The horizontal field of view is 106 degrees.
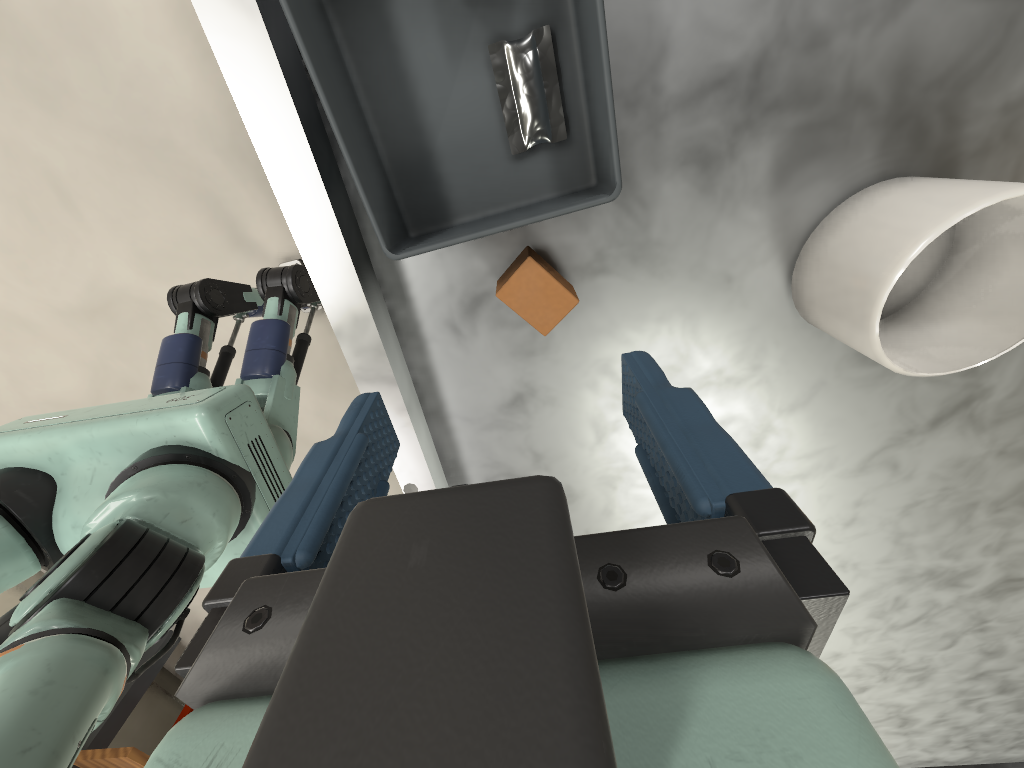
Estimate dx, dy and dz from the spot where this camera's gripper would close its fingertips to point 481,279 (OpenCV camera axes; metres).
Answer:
(-0.026, -0.107, 0.214)

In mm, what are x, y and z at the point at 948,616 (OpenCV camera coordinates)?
(751, 400, 668)

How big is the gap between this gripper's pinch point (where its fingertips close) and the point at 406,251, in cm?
18.8

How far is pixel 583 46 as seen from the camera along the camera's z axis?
10.72 inches

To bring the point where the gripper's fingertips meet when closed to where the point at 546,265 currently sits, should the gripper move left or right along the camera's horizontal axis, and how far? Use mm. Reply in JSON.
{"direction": "right", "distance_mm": 34}

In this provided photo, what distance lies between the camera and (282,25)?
0.885 ft

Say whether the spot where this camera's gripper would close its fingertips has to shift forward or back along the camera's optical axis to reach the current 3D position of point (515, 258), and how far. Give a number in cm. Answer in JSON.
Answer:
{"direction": "forward", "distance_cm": 20.4}

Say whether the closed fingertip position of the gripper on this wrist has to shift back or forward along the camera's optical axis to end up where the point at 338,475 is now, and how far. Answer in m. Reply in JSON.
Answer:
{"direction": "back", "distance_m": 0.045}

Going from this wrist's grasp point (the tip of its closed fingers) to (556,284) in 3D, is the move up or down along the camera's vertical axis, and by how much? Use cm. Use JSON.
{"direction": "up", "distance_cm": 9.2}

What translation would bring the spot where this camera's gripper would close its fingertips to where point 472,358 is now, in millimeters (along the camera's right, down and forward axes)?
(-39, -34, 258)

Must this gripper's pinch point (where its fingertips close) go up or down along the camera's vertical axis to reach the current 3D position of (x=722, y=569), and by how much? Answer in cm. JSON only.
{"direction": "down", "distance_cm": 2.2}

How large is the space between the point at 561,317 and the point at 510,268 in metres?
0.065

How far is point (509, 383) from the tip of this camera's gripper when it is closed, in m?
0.274

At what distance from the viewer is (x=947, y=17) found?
27.7 centimetres

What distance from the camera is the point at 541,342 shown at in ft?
1.332

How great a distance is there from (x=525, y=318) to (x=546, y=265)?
0.166 feet

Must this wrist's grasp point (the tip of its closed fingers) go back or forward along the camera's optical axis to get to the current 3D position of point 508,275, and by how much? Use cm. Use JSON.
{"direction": "forward", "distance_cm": 18.1}

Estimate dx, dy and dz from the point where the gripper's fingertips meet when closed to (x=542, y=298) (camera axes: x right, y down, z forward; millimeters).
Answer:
(30, -81, 178)

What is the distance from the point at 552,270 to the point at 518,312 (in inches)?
1.98

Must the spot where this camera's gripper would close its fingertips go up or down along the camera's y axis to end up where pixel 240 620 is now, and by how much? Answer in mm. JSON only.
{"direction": "down", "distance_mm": 34}
